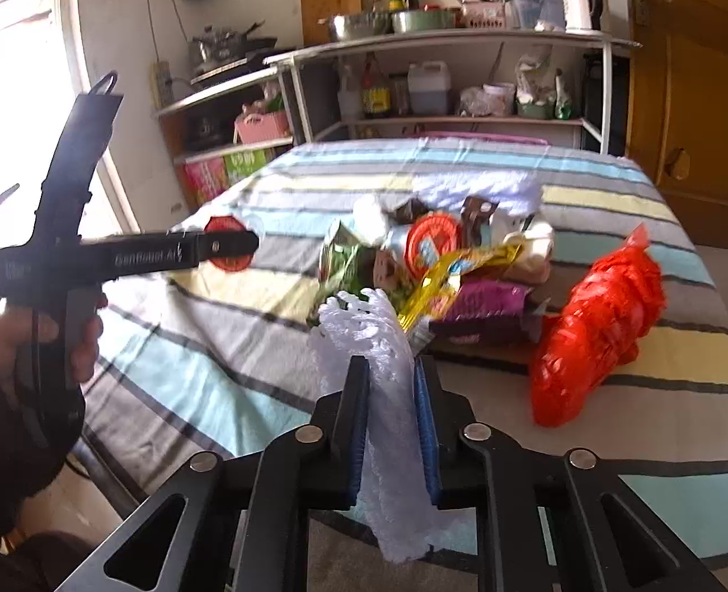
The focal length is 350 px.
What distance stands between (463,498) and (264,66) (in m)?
1.33

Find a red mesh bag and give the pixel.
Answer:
[597,320]

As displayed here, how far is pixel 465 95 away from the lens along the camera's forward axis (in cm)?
109.6

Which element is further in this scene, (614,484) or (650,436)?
(650,436)

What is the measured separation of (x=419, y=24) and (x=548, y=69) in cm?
50.5

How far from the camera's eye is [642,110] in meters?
0.72

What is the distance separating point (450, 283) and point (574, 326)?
0.07 meters

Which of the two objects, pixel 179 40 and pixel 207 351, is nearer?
pixel 207 351

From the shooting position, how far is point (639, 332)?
0.436 ft

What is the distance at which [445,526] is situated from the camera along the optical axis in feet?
0.36

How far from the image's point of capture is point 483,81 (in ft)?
3.70

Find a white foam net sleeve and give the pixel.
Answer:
(390, 382)

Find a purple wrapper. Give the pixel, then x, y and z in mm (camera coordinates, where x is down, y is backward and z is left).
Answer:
(480, 309), at (7, -155, -54)

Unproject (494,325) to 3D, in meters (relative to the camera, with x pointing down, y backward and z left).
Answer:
(0.013, -0.147, -0.058)

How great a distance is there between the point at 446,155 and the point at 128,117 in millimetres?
1361

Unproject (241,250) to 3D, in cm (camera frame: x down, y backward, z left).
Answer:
(-3.0, -22.1, 8.3)

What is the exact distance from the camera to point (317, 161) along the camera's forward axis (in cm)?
50.3

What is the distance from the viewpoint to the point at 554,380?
124 mm

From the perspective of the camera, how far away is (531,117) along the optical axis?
102.6 centimetres

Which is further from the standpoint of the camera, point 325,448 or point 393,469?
point 393,469
